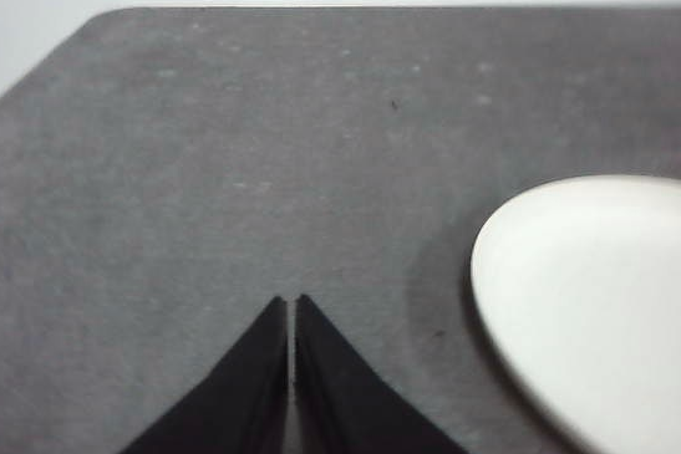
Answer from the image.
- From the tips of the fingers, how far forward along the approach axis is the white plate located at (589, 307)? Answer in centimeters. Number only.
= 13.5
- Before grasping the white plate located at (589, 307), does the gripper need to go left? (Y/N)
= N
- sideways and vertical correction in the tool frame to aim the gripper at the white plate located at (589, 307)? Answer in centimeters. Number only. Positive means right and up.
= 14.5, -8.7
